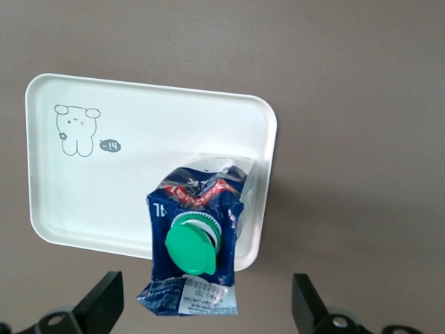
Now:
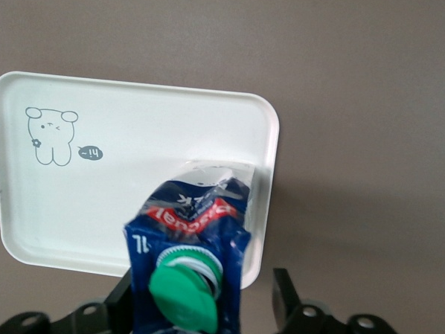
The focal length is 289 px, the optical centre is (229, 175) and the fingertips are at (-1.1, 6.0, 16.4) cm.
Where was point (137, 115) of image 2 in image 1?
[152, 113]
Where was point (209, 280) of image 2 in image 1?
[211, 236]
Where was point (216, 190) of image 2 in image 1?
[218, 174]
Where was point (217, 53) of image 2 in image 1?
[223, 59]
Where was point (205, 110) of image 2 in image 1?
[212, 109]
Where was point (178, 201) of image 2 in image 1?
[187, 183]
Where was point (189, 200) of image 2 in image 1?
[196, 182]
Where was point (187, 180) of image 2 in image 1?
[195, 167]
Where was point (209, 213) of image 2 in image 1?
[212, 190]
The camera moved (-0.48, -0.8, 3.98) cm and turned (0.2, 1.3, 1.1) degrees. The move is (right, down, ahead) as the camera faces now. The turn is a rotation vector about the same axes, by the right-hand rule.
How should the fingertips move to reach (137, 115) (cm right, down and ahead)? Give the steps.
Same point in image 1: (152, 113)
Lens distortion: small
Without the rotation = (152, 113) rotated by (-0.2, -1.3, -1.1) degrees = (144, 115)
Shift in x = 144 − 137 = 7 px, too small to triangulate
Estimated depth ≈ 31.1 cm
Right of the camera = (x − centre x) × depth ÷ focal length = (137 − 229) × 31.1 ÷ 289 = -9.9 cm
Down from the camera = (y − centre y) × depth ÷ focal length = (115 − 175) × 31.1 ÷ 289 = -6.5 cm
From the fingertips = (right, down, depth) − fingertips = (-9.9, -6.5, 31.1) − (-1.1, 6.0, 16.4) = (-8.8, -12.5, 14.7) cm
If I closed now, would that point be between the fingertips? no
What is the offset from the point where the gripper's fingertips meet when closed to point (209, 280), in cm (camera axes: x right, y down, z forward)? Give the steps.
Same point in image 1: (211, 236)
Lens distortion: small
Without the rotation = (211, 236) rotated by (-0.2, -1.3, -1.1) degrees = (206, 238)
Shift in y = 238 − 280 = -42 px
Pixels from centre = 238 − 175 = 63 px
Depth = (focal length × move down − pixels from centre × move ahead) ÷ shift = (289 × (-0.8) − 63 × 3.98) ÷ (-42) = (-231.2 − 250.74) ÷ (-42) = -481.94 ÷ (-42) = 11.5 cm
Right of the camera = (x − centre x) × depth ÷ focal length = (209 − 229) × 11.5 ÷ 289 = -0.8 cm
Down from the camera = (y − centre y) × depth ÷ focal length = (280 − 175) × 11.5 ÷ 289 = 4.2 cm
From the fingertips = (right, down, depth) − fingertips = (-0.8, 4.2, 11.5) − (-1.1, 6.0, 16.4) = (0.3, -1.8, -4.9) cm
If I closed now, would that point be between the fingertips? no
